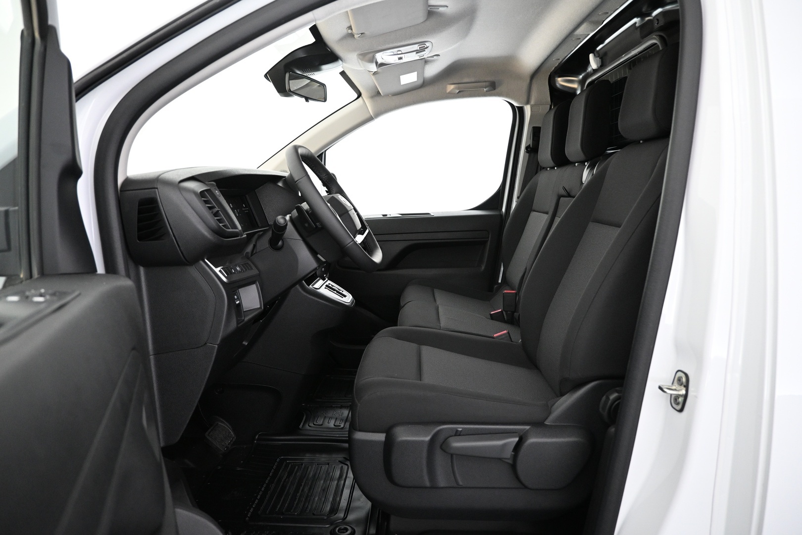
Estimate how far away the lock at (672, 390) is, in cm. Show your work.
Endpoints: (659, 385), (681, 411)
Physical size ~ 6.5 cm
Apparent size = sqrt((681 - 659)**2 + (411 - 385)**2) = 34 px
Focal length ~ 530 px
Distance from the camera = focal length * physical size / apparent size = 530 * 6.5 / 34 = 101.3 cm
